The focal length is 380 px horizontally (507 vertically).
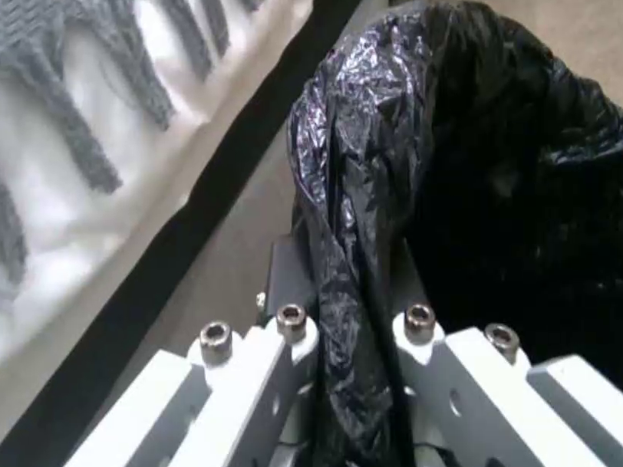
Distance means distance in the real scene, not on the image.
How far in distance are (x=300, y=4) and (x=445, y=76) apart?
0.506 m

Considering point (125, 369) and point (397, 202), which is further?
point (125, 369)

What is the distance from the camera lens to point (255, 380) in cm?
8.1

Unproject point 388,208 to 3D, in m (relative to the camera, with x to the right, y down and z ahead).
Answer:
(0.023, -0.006, 0.113)

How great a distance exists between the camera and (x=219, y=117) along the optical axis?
0.427m

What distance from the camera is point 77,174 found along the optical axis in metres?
0.277

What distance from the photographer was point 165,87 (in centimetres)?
32.6

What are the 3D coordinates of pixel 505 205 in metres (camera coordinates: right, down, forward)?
(0.092, -0.010, 0.178)

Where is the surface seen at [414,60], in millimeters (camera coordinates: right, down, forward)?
(35, -44, 126)

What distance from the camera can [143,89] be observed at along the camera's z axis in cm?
31.1

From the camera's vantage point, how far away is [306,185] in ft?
0.401

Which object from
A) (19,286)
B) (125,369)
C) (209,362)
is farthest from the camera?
(125,369)

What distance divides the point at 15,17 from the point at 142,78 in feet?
0.287

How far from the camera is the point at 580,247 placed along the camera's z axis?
0.178m

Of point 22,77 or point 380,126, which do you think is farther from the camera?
point 22,77

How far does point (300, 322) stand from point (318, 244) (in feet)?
0.070

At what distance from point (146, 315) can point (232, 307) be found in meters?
0.159

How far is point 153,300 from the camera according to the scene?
1.291 feet

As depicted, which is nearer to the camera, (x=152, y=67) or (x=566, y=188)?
(x=566, y=188)

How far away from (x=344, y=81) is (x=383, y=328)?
2.42 inches

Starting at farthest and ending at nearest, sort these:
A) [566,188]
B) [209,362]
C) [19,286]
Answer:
[19,286] → [566,188] → [209,362]

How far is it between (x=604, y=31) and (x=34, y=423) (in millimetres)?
1054

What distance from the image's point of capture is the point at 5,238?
9.08 inches
